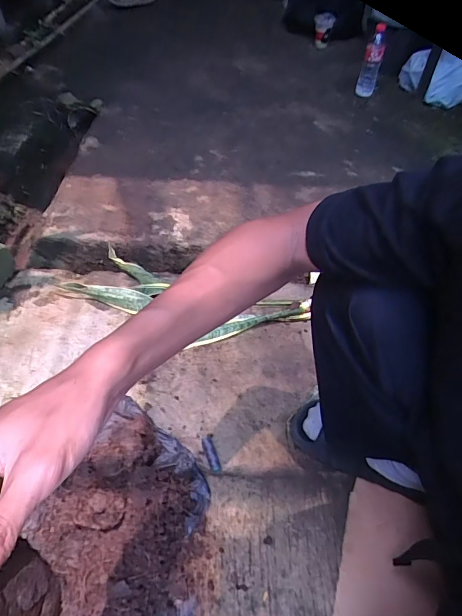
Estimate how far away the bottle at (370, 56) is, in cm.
121.1
